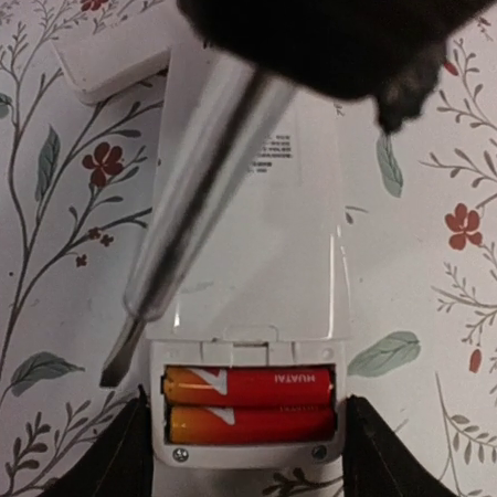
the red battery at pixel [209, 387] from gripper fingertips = 1.7 cm.
